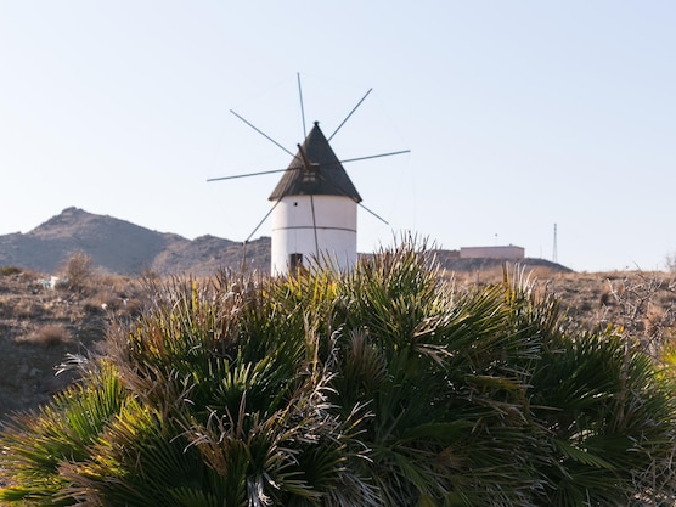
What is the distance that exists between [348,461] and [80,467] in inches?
81.1

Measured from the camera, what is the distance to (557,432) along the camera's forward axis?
8194mm

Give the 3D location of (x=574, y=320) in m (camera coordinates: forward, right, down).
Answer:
(9.54, 2.59, 0.73)

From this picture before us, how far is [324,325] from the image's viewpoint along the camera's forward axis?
298 inches

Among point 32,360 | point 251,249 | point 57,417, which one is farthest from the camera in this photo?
point 251,249

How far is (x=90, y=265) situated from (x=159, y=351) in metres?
32.1

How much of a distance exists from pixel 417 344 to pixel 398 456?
1005 mm

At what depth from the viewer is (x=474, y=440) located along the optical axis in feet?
24.0

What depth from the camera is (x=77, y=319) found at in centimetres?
2911

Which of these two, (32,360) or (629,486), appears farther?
(32,360)

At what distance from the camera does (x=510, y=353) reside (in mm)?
7917

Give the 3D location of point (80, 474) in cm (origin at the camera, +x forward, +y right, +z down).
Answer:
(658, -196, 168)

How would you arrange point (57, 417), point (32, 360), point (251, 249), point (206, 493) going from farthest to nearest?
1. point (251, 249)
2. point (32, 360)
3. point (57, 417)
4. point (206, 493)

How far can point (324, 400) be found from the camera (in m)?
6.57

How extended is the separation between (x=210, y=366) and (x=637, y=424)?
4.17 metres

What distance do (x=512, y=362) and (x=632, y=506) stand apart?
1.71 metres

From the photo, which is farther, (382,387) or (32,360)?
(32,360)

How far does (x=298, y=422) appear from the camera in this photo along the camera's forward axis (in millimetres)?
6590

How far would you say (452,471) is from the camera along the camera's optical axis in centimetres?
722

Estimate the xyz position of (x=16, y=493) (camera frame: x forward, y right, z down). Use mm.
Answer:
(7326, -2726, 2031)

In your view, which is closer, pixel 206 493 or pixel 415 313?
pixel 206 493

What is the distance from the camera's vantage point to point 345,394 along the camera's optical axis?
23.5ft

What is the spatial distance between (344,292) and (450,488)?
2089 millimetres
